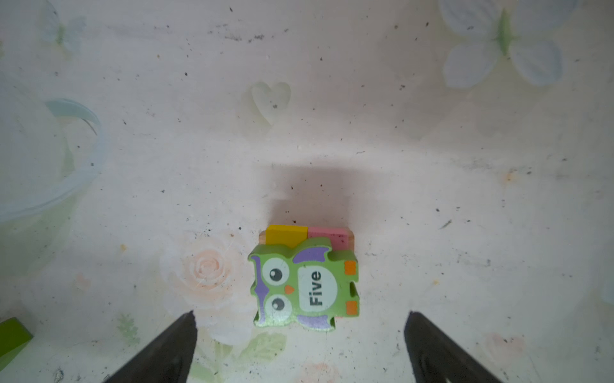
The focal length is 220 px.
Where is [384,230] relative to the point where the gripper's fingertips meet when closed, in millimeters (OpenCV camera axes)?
(75, -27, 97)

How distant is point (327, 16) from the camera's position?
17.3cm

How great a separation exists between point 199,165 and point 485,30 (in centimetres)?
25.5

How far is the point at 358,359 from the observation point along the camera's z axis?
0.209 meters

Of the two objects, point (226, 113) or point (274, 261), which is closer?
point (274, 261)

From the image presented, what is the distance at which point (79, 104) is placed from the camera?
0.646 feet

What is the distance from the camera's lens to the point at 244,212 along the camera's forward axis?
19.8 cm

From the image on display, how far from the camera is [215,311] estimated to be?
0.700ft

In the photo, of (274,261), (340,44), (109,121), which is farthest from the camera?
(109,121)

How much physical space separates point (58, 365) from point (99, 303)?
9.5 cm

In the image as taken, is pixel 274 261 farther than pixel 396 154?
No

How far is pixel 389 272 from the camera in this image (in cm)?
19.5

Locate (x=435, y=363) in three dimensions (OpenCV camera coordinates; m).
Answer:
(0.045, 0.051, 0.073)

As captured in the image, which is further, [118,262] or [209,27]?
[118,262]

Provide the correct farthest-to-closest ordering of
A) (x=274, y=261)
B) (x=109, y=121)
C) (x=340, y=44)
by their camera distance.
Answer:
(x=109, y=121)
(x=340, y=44)
(x=274, y=261)

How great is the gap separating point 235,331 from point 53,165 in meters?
0.232

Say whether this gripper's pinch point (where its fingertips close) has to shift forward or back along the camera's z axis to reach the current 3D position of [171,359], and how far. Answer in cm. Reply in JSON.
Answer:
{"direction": "back", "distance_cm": 2.0}

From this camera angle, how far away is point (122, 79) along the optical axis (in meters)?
0.191

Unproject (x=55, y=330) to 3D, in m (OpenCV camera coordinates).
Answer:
(-0.265, 0.128, 0.230)

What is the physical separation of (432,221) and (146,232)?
0.265 m

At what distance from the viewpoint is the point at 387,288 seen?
198mm

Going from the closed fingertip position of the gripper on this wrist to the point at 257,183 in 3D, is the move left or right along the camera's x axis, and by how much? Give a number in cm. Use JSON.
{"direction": "left", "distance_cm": 3.8}

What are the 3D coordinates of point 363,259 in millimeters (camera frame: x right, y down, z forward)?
(56, 49, 196)

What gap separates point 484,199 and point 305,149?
157 millimetres

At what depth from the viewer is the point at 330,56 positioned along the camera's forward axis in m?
0.176

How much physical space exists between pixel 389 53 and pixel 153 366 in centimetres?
22.5

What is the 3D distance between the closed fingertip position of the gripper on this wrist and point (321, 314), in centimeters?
4.9
